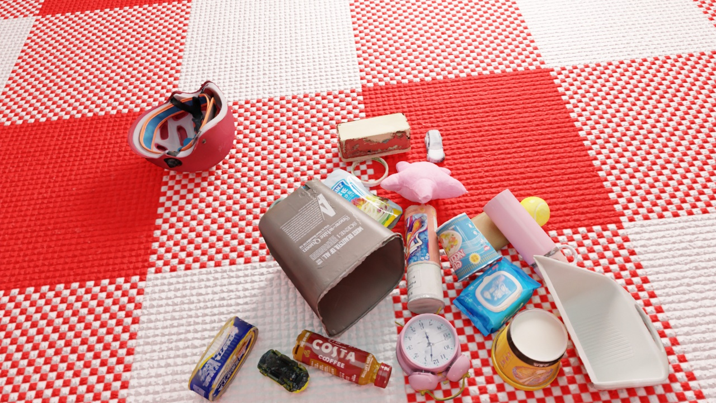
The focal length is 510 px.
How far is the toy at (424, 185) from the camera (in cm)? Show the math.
Edge pixels: (396, 165), (467, 192)
Real size across the view: about 16.3 cm
Apparent size = sqrt((467 - 396)^2 + (192 - 165)^2) = 76 px
Distance from the camera = focal length * real size / apparent size = 510 * 16.3 / 76 = 109.4 cm
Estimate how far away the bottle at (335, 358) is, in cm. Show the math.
Edge pixels: (295, 343), (389, 378)
Real size across the view: about 17.8 cm
Apparent size = sqrt((389 - 295)^2 + (378 - 343)^2) = 100 px
Distance from the camera = focal length * real size / apparent size = 510 * 17.8 / 100 = 90.8 cm
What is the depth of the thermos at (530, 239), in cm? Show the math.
Edge pixels: (504, 190), (566, 262)
Real size across the view: about 18.8 cm
Apparent size = sqrt((566 - 504)^2 + (262 - 190)^2) = 95 px
Distance from the camera = focal length * real size / apparent size = 510 * 18.8 / 95 = 100.9 cm
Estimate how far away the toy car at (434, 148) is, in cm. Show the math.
Edge pixels: (432, 129), (436, 163)
Real size across the view: about 7.9 cm
Apparent size = sqrt((436 - 432)^2 + (163 - 129)^2) = 34 px
Distance from the camera = focal length * real size / apparent size = 510 * 7.9 / 34 = 118.5 cm
